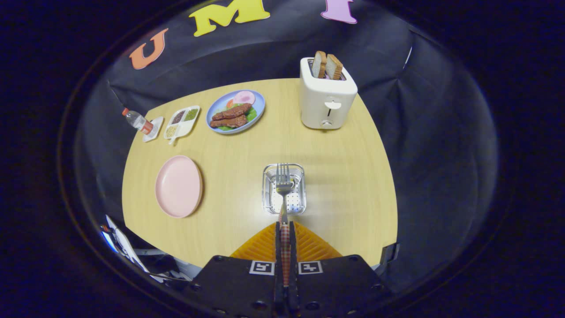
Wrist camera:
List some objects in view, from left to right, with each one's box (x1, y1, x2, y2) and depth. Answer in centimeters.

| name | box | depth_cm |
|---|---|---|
| pink plate | [155, 155, 203, 218] | 33.9 |
| white divided tray | [163, 106, 200, 140] | 41.5 |
| blue plate | [206, 90, 265, 134] | 44.0 |
| grilled meat | [210, 115, 248, 128] | 38.5 |
| grilled meat | [212, 103, 252, 121] | 39.5 |
| white toaster | [299, 57, 358, 129] | 28.5 |
| bread slice | [312, 51, 327, 78] | 27.6 |
| bread slice | [326, 54, 343, 80] | 26.4 |

